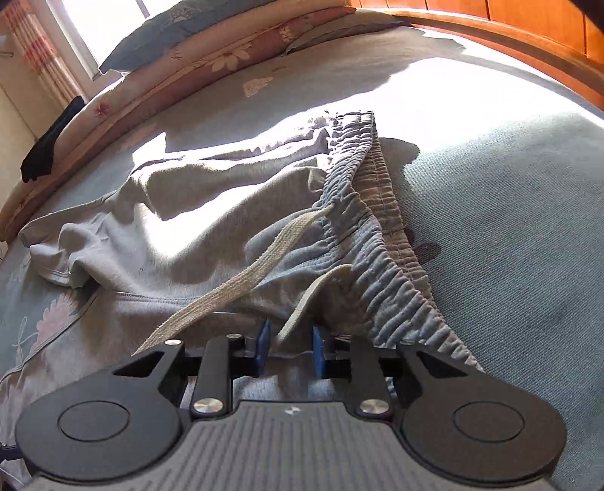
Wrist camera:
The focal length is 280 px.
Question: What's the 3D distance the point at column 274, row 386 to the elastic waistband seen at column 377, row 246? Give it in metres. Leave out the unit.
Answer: 0.086

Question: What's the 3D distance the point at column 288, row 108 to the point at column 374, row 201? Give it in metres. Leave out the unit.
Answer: 0.267

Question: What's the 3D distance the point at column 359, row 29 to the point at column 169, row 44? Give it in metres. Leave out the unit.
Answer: 0.606

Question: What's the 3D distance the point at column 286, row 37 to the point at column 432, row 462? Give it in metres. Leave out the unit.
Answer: 0.997

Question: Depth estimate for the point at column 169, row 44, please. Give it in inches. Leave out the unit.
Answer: 25.2

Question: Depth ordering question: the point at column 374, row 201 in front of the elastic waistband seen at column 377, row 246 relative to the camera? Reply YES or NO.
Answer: NO

